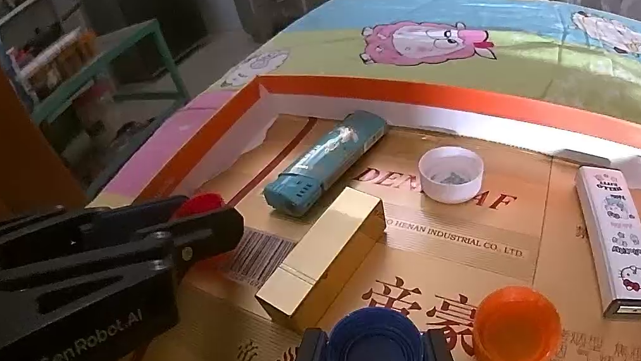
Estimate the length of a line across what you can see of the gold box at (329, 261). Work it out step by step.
Physical size ≈ 2.4 cm
Edges: (301, 240), (349, 277)
Size in the image = √((349 − 301)² + (277 − 240)²) = 61 px
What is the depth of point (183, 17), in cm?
207.4
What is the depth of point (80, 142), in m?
1.519
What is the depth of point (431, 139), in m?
0.210
